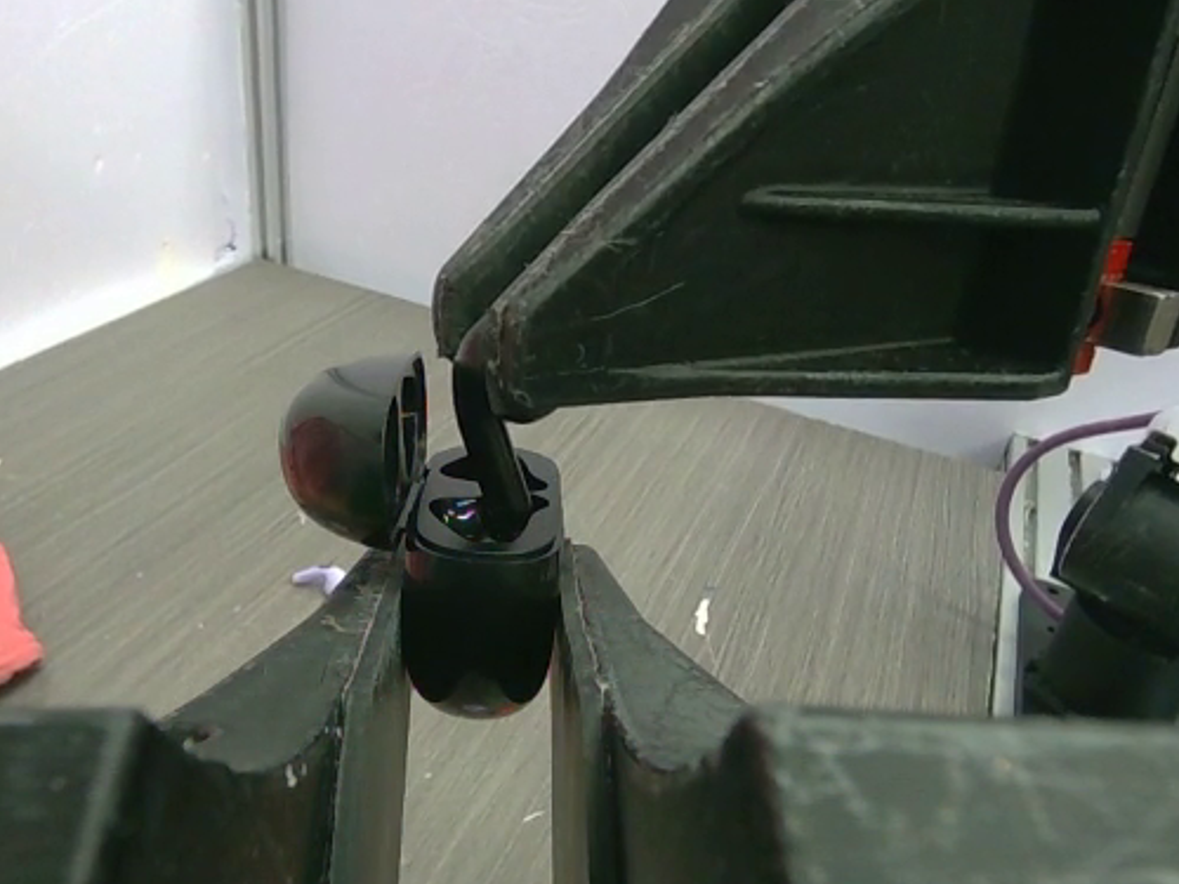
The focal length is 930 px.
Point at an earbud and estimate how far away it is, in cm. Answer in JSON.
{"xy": [486, 449], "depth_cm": 11.8}
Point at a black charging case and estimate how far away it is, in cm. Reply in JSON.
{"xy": [479, 607], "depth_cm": 11.2}
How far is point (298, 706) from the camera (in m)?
0.08
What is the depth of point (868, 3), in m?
0.10
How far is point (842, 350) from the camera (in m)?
0.12
